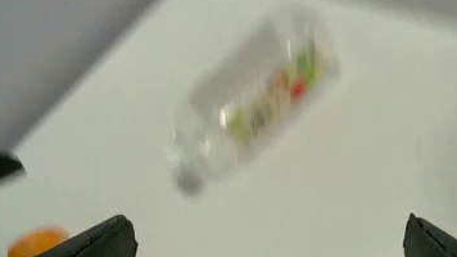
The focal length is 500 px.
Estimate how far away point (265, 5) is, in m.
0.71
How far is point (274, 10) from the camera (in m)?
0.70
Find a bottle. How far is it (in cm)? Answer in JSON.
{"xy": [254, 94], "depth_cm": 52.9}
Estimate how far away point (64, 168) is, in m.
0.66
